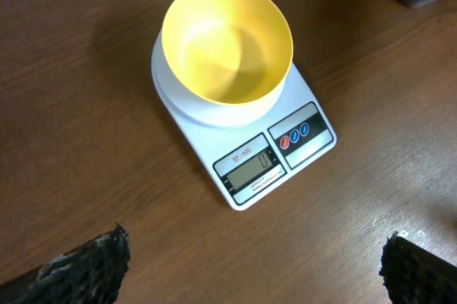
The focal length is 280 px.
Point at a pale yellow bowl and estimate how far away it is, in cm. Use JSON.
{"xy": [228, 46], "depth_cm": 29.3}
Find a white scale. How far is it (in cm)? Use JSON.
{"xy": [253, 154], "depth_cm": 30.7}
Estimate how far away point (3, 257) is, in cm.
26.4
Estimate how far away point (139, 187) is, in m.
0.30
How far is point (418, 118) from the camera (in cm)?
38.5
